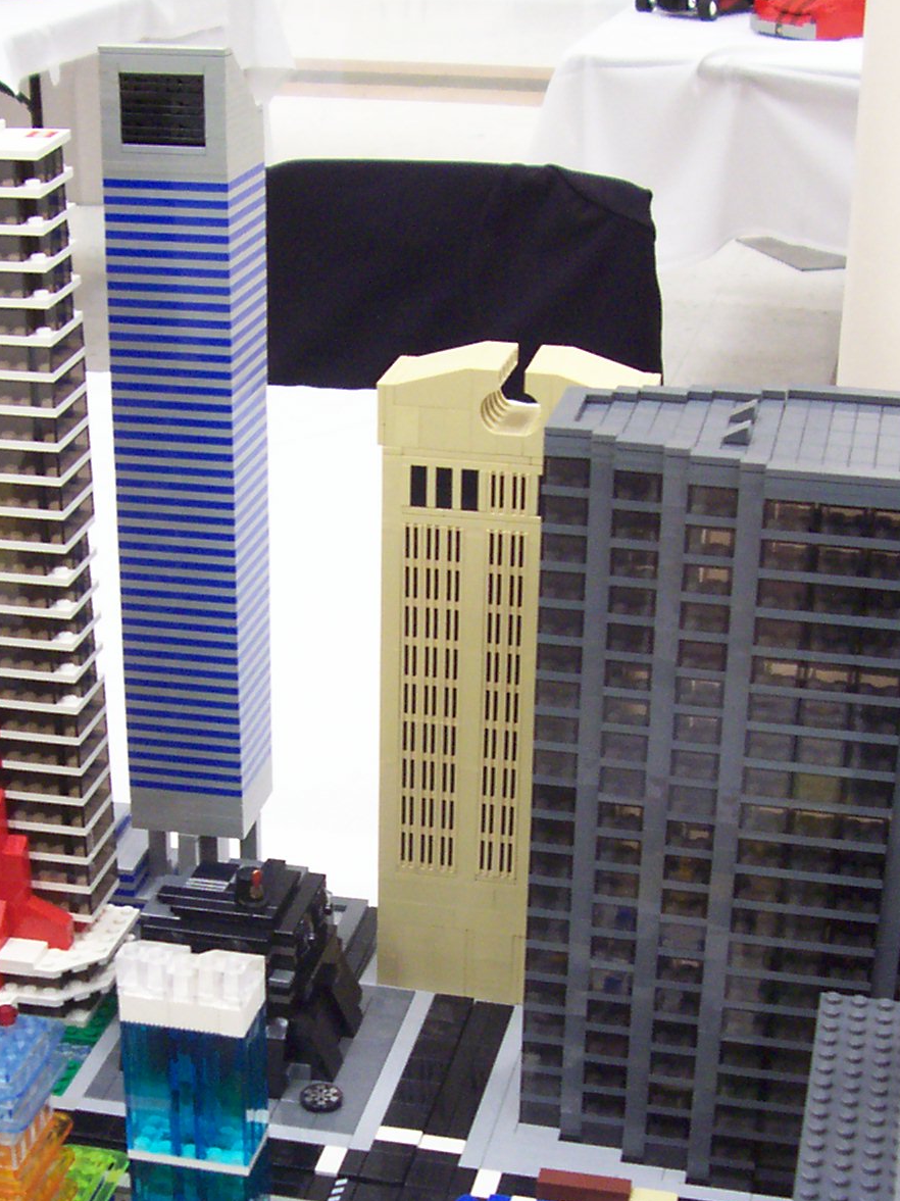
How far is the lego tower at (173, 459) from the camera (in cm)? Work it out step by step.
Edges: (178, 48), (209, 859)
Physical span ≈ 32.3 cm
Apparent span = sqrt((209 - 178)^2 + (859 - 48)^2) = 812 px
Focal length ≈ 2300 px
Distance = focal length * physical span / apparent span = 2300 * 32.3 / 812 = 91.5 cm
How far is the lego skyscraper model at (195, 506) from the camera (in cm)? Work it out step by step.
Edges: (179, 49), (200, 856)
Physical span ≈ 32.1 cm
Apparent span = sqrt((200 - 179)^2 + (856 - 49)^2) = 807 px
Distance = focal length * physical span / apparent span = 2300 * 32.1 / 807 = 91.5 cm
